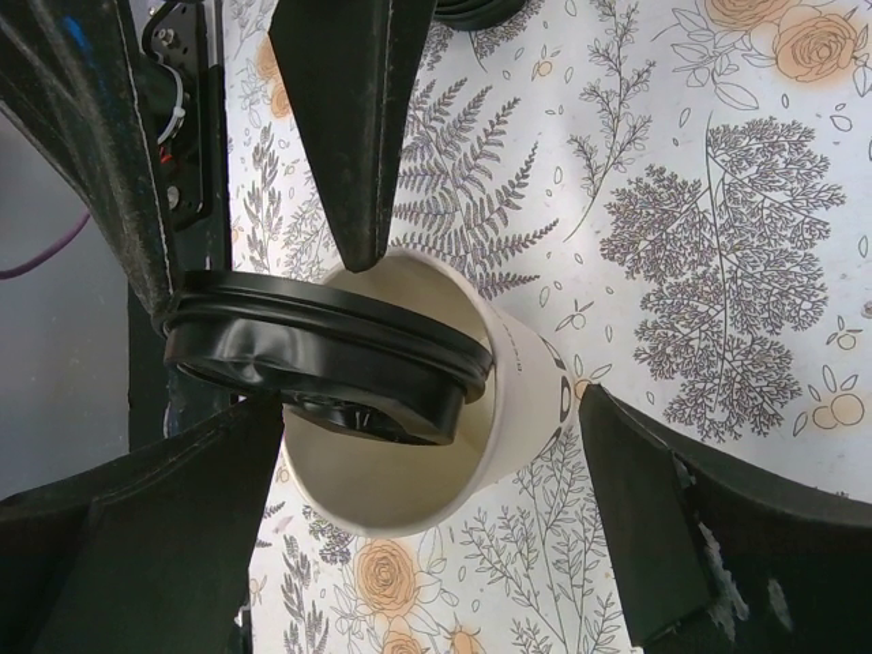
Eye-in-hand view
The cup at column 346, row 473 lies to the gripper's left.
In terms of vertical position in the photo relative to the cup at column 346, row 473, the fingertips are further up.
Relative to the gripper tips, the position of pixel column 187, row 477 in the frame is lower.
